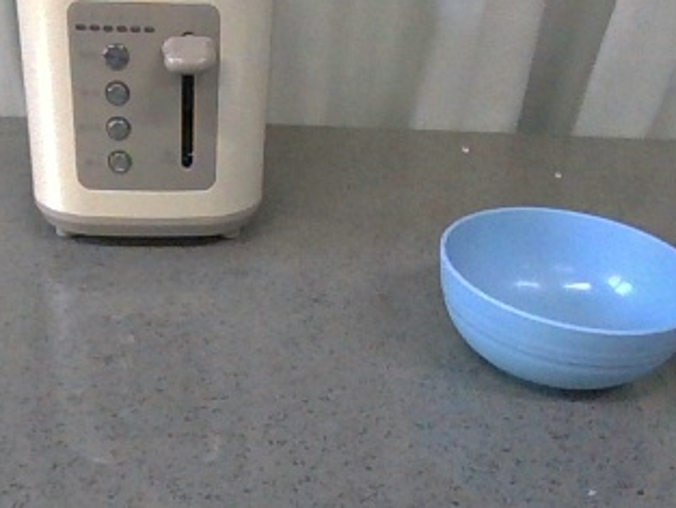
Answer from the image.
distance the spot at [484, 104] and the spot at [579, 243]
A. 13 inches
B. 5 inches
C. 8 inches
A. 13 inches

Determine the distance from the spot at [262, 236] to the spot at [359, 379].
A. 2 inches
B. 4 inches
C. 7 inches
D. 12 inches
C. 7 inches

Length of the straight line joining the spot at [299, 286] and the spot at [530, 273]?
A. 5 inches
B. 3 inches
A. 5 inches

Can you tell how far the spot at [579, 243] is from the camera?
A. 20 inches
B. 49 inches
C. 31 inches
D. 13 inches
A. 20 inches

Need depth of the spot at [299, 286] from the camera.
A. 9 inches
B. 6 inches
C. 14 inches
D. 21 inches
D. 21 inches

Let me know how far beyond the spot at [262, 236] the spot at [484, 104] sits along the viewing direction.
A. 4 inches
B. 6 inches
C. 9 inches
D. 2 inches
C. 9 inches

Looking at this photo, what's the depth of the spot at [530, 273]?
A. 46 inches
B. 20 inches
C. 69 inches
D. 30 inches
B. 20 inches

